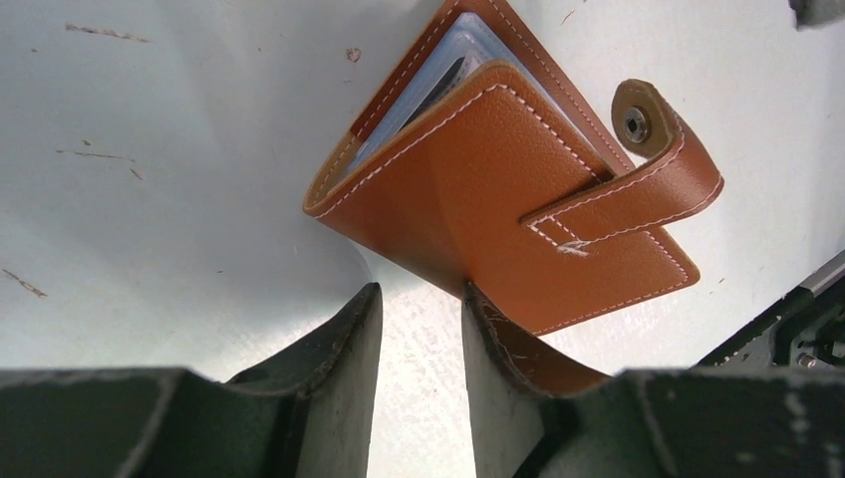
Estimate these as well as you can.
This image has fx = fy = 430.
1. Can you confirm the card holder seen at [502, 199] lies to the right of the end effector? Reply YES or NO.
YES.
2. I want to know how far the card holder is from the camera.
0.111 meters.
